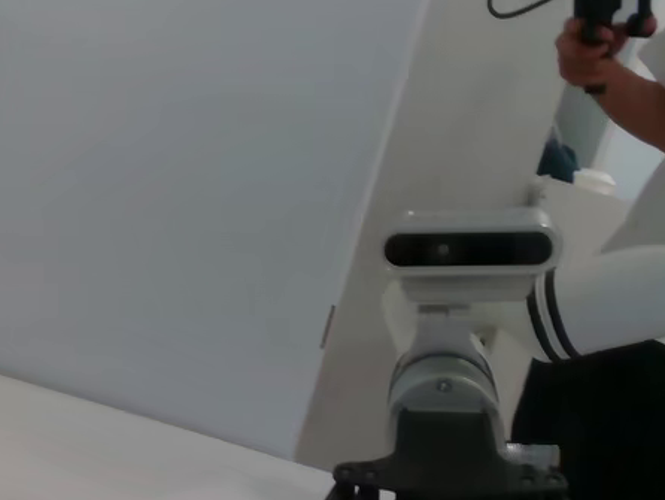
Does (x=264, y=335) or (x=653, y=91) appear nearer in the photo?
(x=264, y=335)

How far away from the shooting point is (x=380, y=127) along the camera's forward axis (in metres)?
0.844

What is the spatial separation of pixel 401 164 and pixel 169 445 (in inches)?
42.21

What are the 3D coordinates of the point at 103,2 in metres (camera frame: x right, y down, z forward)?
(-0.207, -0.224, 0.831)

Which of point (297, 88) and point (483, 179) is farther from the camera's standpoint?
point (483, 179)

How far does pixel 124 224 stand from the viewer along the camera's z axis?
33.65 inches

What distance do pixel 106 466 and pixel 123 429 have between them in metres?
0.093

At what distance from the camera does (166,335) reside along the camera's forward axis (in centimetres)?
86.5

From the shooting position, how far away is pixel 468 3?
1784 mm

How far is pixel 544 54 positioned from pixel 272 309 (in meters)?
1.121

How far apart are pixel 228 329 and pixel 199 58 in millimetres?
253

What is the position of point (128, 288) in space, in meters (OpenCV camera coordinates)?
(-0.194, 0.037, 0.861)

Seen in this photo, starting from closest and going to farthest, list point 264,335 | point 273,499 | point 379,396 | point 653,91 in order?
point 273,499 < point 264,335 < point 653,91 < point 379,396

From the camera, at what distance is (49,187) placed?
852mm

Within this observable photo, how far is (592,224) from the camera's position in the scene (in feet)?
5.748

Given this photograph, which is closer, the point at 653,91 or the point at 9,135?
the point at 9,135

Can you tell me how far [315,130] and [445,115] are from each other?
0.987m

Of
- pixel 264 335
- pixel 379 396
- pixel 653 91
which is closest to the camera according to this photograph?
pixel 264 335

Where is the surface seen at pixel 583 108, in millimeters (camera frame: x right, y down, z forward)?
(537, -302, 1995)

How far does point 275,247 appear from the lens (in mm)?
857

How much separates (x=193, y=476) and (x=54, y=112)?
1.177 ft

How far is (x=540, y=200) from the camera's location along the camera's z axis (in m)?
1.774

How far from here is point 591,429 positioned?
3.808ft
